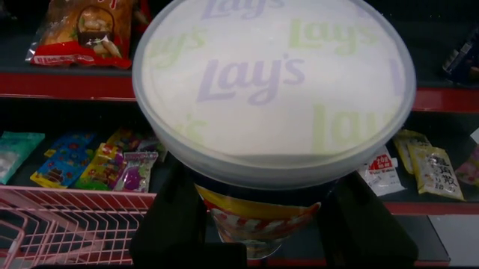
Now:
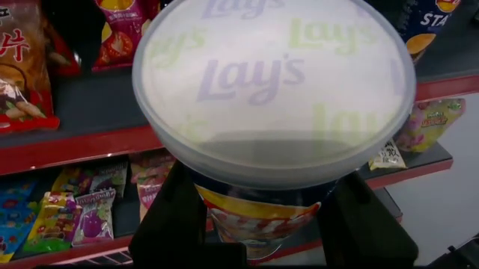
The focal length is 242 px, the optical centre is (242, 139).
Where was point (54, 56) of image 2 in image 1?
[137, 14]
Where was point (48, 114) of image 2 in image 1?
[124, 56]
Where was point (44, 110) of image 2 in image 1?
[122, 52]
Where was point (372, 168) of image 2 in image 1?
[421, 191]
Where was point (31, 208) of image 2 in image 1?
[87, 154]
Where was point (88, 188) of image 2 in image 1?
[136, 148]
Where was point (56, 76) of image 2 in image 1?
[135, 33]
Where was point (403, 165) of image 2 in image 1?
[461, 197]
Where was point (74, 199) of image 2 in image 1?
[122, 154]
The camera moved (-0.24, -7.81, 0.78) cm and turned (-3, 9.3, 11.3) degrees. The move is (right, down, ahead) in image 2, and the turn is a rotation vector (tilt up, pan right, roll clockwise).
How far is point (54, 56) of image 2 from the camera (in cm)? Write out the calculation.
Same point in image 1: (137, 14)
Lens distortion: small
With the camera's turn undone = (137, 14) rotated by (3, -9.3, -11.3) degrees = (55, 14)
Parallax in y = 14 − 56 = -42 px
Pixels from centre = 14 − 139 = -125 px
Depth = (focal length × move down − pixels from centre × move ahead) ÷ parallax = (242 × (-7.81) − (-125) × 0.78) ÷ (-42) = (-1890.02 − (-97.5)) ÷ (-42) = -1792.52 ÷ (-42) = 42.7 cm
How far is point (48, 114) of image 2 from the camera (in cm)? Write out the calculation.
Same point in image 1: (124, 56)
Lens distortion: small
With the camera's turn undone = (124, 56) rotated by (3, -9.3, -11.3) degrees = (50, 64)
Parallax in y = 64 − 114 = -50 px
Pixels from centre = 64 − 139 = -75 px
Depth = (focal length × move down − pixels from centre × move ahead) ÷ parallax = (242 × (-7.81) − (-75) × 0.78) ÷ (-50) = (-1890.02 − (-58.5)) ÷ (-50) = -1831.52 ÷ (-50) = 36.6 cm
